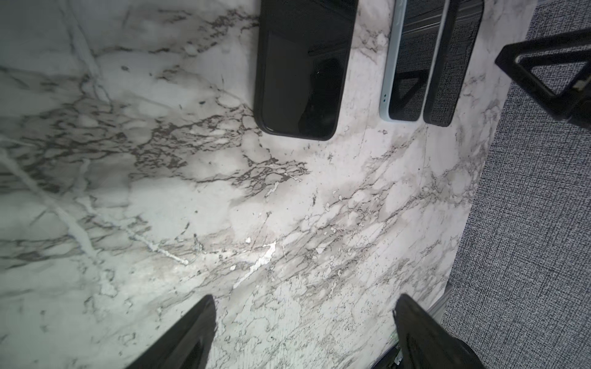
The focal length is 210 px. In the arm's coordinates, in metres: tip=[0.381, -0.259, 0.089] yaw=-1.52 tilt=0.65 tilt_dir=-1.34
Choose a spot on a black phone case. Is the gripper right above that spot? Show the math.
Black phone case: at (304, 70)
Where the gripper would land: (234, 227)
Gap right in the image ≈ 0.058 m
Gap up in the image ≈ 0.104 m
Image right, in the arm's axes = (cos(yaw), sin(yaw)) = (cos(-1.52), sin(-1.52)) = (0.051, -0.999)
Image up, in the arm's axes = (-sin(yaw), cos(yaw)) = (0.999, 0.051)
Move = gap right × image right + gap up × image up = 0.058 × (0.051, -0.999) + 0.104 × (0.999, 0.051) = (0.107, -0.053) m
Goal = tip + move = (0.381, -0.259) + (0.107, -0.053) = (0.488, -0.312) m
Distance to move = √(0.107² + (-0.053)²) = 0.119 m
Lined up (within 0.02 m)? 0.119 ≥ 0.02, so no
